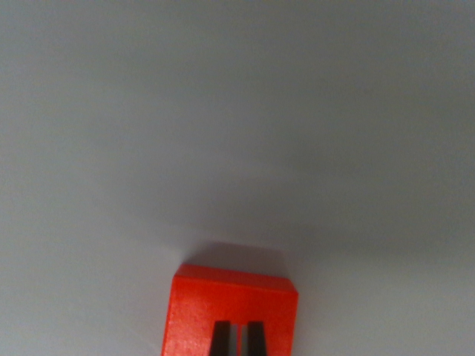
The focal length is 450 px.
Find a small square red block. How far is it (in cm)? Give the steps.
Pixel: (206, 294)
Endpoints: (169, 309), (293, 326)
Size in pixels = sqrt((293 - 169)**2 + (326 - 309)**2) = 125 px
Actual size ~ 4.3 cm
Depth = focal length * actual size / size in pixels = 450 * 4.3 / 125 = 15.5 cm
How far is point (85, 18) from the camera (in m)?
0.174
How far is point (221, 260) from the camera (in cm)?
17.6
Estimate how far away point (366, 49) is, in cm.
17.6
